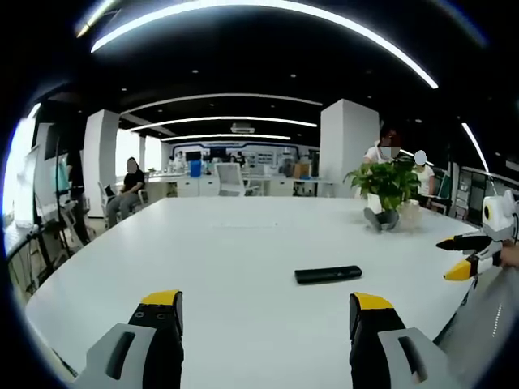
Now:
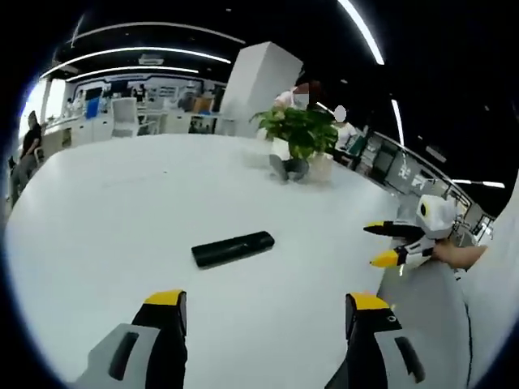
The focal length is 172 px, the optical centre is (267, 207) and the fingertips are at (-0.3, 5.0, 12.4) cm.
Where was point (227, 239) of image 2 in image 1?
[324, 268]
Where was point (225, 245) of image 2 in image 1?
[322, 271]
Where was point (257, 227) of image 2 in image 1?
[350, 262]
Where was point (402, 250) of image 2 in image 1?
[473, 257]
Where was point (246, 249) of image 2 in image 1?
[339, 276]
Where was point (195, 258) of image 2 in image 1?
[296, 278]
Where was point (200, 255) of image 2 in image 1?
[301, 277]
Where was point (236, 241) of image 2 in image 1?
[331, 270]
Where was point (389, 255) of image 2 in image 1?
[462, 266]
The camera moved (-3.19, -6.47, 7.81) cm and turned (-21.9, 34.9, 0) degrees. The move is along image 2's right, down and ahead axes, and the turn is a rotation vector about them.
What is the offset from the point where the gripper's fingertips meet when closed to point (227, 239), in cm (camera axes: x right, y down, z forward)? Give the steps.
Match in image 1: (324, 268)
Lens distortion: too large to triangulate
Estimated depth ≈ 28.6 cm
Right of the camera ≈ -7.0 cm
Down from the camera ≈ 5.5 cm
From the fingertips = (right, down, depth) - fingertips = (-7.0, 5.5, 28.6) - (-0.3, 5.0, 12.4) = (-6.7, 0.5, 16.2) cm
Is that point where the fingertips would close? no
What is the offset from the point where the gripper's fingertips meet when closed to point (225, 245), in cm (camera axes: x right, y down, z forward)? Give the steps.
Match in image 1: (322, 271)
Lens distortion: too large to triangulate
Estimated depth ≈ 27.2 cm
Right of the camera ≈ -7.1 cm
Down from the camera ≈ 6.2 cm
From the fingertips = (right, down, depth) - fingertips = (-7.1, 6.2, 27.2) - (-0.3, 5.0, 12.4) = (-6.8, 1.2, 14.8) cm
Is that point where the fingertips would close? no
